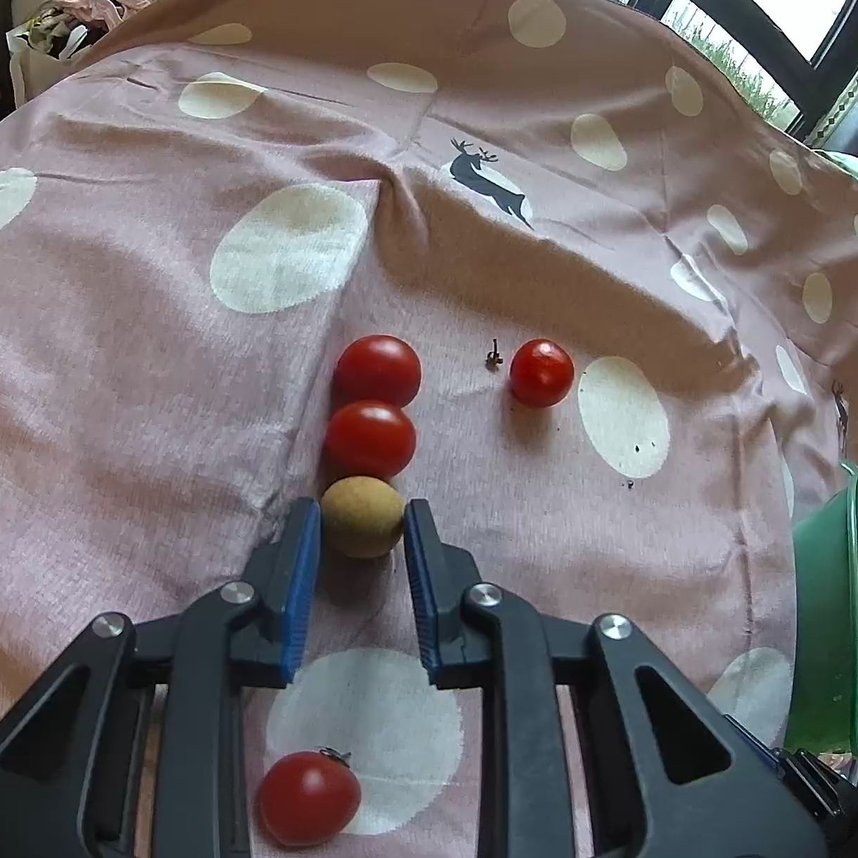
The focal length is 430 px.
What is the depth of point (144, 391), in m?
0.130
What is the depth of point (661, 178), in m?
0.313
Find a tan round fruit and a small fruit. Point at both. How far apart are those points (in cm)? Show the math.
Tan round fruit: pixel (363, 511), depth ≈ 11.4 cm
Small fruit: pixel (374, 365), depth ≈ 14.2 cm
Gap in the image plane ≈ 4.2 cm
Depth gap = 14.2 − 11.4 = 2.8 cm
Total distance = √(gap in the image plane² + depth gap²) = √(4.2² + 2.8²) = 5.0 cm
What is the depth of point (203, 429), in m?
0.117
